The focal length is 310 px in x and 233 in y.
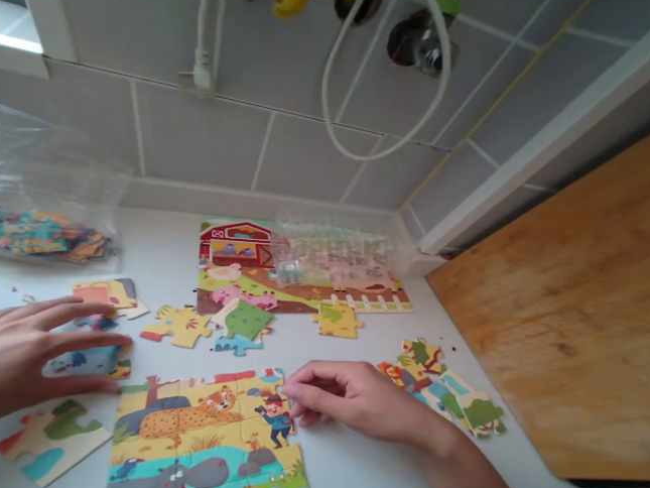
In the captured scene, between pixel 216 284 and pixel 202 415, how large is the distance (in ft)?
0.65

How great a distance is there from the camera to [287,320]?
38.1 centimetres

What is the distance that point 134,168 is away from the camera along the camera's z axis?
42.6cm

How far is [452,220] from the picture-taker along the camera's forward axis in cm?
45.7

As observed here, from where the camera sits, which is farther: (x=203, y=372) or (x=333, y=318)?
(x=333, y=318)

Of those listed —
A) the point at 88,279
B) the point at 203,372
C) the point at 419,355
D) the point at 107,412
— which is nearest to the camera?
the point at 107,412

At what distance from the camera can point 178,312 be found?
0.34 meters

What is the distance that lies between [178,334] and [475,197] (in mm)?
424

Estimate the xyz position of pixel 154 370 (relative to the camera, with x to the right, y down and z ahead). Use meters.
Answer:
(-0.170, 0.167, 0.284)

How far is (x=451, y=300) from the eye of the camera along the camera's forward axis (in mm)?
491

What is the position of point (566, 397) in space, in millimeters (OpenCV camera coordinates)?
(267, 225, 335)

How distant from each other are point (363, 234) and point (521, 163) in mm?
205

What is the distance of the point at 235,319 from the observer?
1.166 ft

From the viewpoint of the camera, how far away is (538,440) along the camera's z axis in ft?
1.13

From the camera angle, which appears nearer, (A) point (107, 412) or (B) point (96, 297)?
(A) point (107, 412)

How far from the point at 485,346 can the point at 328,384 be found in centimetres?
26.0

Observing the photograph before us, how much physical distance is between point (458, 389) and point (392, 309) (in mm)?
157

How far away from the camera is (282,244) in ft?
1.56

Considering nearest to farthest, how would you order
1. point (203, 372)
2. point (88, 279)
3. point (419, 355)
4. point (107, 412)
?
point (107, 412) < point (203, 372) < point (88, 279) < point (419, 355)

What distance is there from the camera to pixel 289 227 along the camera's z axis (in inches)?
19.12

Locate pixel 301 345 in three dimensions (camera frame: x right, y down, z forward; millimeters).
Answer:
(-28, 163, 360)

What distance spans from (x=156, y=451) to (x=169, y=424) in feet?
0.09

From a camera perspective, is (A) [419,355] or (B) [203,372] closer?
(B) [203,372]
